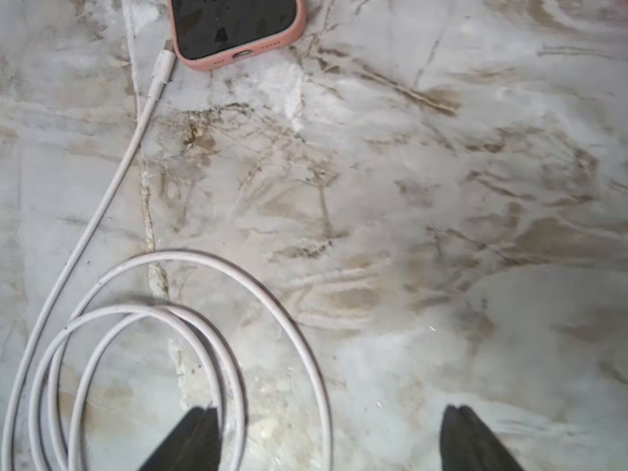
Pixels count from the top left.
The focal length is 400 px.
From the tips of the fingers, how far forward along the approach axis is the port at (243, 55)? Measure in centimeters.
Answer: 16.1
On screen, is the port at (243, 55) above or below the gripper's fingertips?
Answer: above
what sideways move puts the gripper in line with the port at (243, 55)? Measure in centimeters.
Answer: left by 5.0
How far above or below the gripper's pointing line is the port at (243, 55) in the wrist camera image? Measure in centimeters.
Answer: up by 5.6
